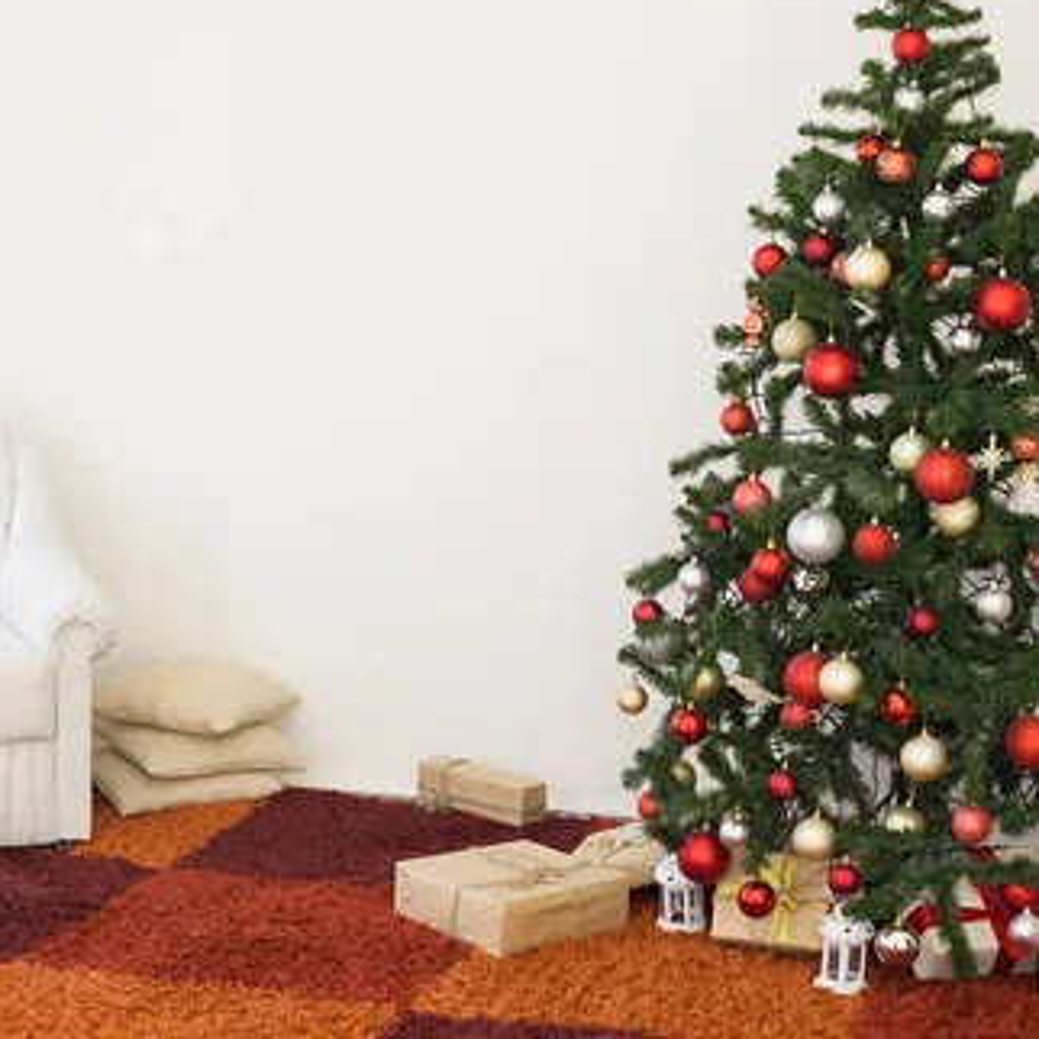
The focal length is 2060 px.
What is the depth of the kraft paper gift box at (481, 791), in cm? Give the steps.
Opposite edges: (417, 775), (546, 806)
Physical size ≈ 28.8 cm
Size in the image = √((546 − 417)² + (806 − 775)²) = 133 px
Distance = focal length × physical size / size in the image = 2060 × 28.8 / 133 = 446.1 cm
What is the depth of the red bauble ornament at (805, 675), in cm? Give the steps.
Opposite edges: (811, 650), (811, 708)
Physical size ≈ 9.6 cm
Size in the image = 708 − 650 = 58 px
Distance = focal length × physical size / size in the image = 2060 × 9.6 / 58 = 341.0 cm
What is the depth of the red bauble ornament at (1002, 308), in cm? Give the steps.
Opposite edges: (974, 305), (1031, 305)
Physical size ≈ 9.5 cm
Size in the image = 1031 − 974 = 57 px
Distance = focal length × physical size / size in the image = 2060 × 9.5 / 57 = 343.3 cm
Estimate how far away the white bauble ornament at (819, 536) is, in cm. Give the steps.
Opposite edges: (786, 536), (846, 536)
Physical size ≈ 10.1 cm
Size in the image = 846 − 786 = 60 px
Distance = focal length × physical size / size in the image = 2060 × 10.1 / 60 = 346.8 cm
